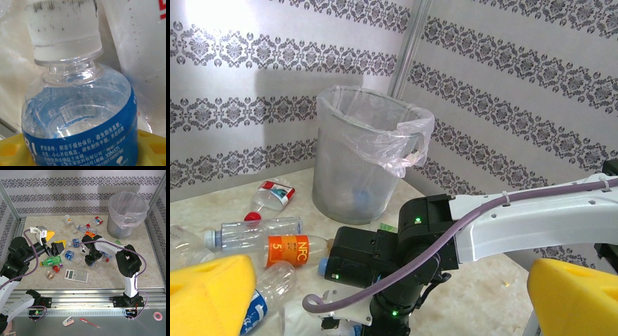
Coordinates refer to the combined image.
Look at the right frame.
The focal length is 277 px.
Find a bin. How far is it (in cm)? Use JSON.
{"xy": [355, 175], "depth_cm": 62.4}
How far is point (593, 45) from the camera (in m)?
0.59
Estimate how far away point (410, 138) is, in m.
0.59
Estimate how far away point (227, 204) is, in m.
0.64
